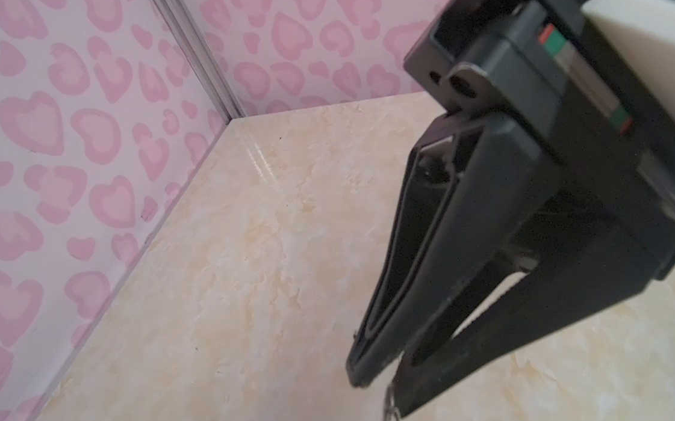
Can you tell how far the spot at (518, 319) is from the camera? In centimeters, please.
Answer: 10.2 cm
I'm wondering how far the spot at (623, 409) is from the spot at (124, 409). In centimeters, please.
Answer: 46.8 cm
If you stretched a string from the spot at (503, 39) straight to the spot at (555, 258), how long would it be? In centimeters, please.
Answer: 5.4 cm
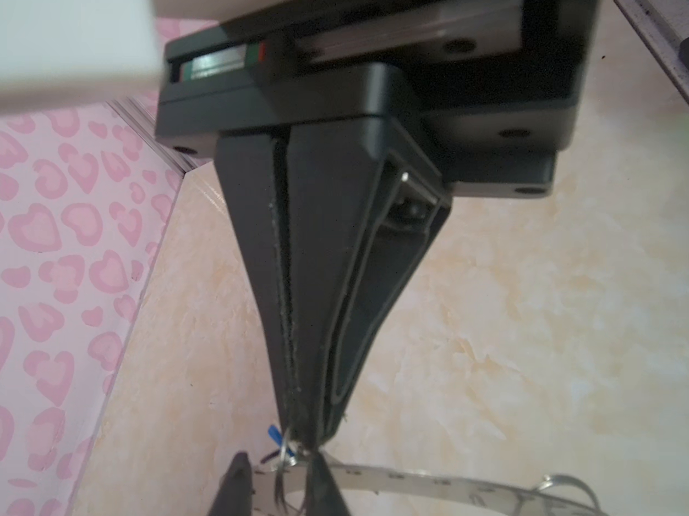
Can you tell how far the spot at (53, 329) is from the camera? In centimeters, please.
Answer: 48.2 cm
I'm wondering how far the spot at (581, 260) is from the spot at (476, 339). In centimeters, please.
Answer: 10.5 cm
If you stretched a string from the spot at (7, 143) straight to the spot at (108, 249), how long would it be? In centimeters, please.
Answer: 20.6 cm
